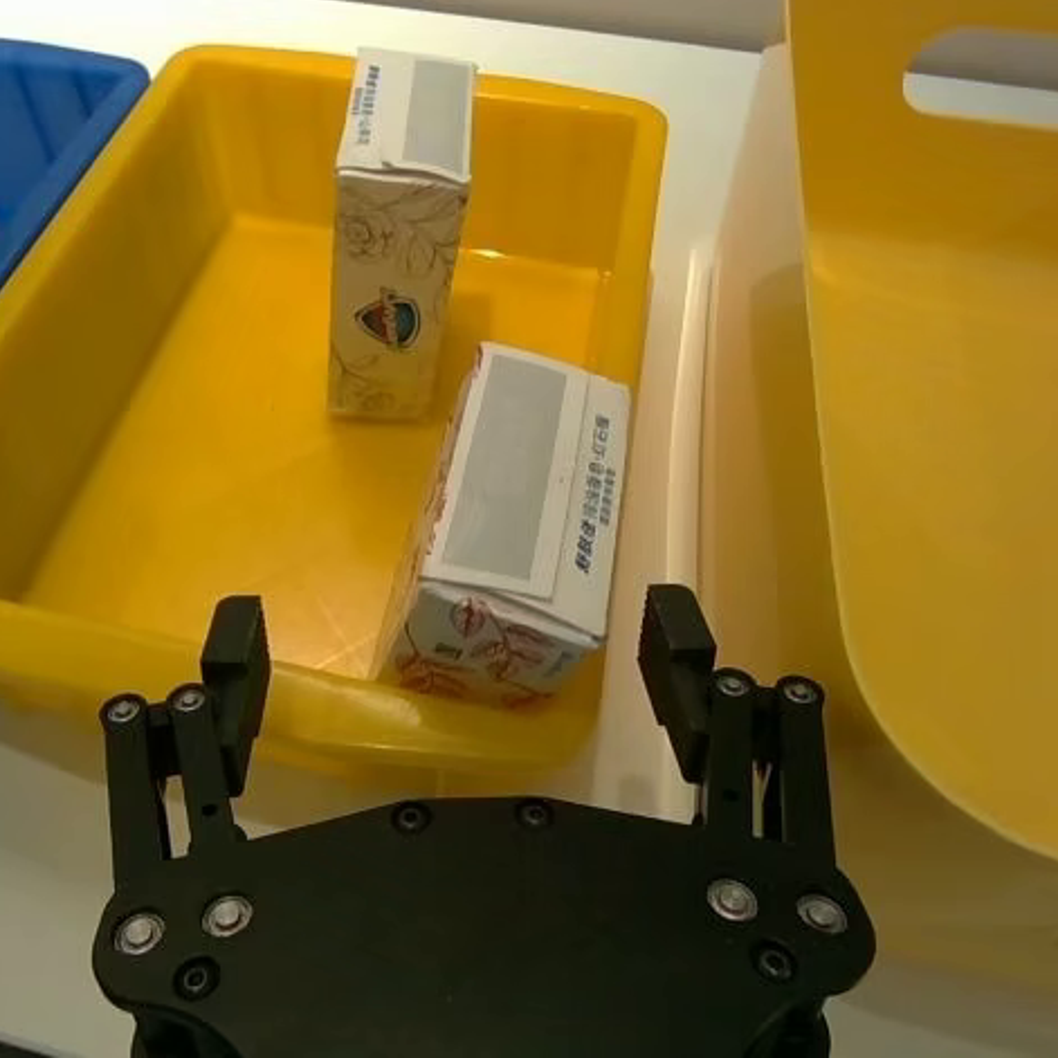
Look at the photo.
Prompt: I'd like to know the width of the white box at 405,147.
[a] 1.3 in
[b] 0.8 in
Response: [a]

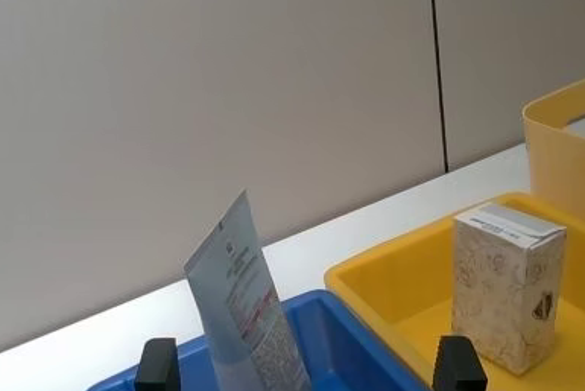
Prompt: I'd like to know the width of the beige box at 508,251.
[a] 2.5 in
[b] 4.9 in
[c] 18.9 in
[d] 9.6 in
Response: [a]

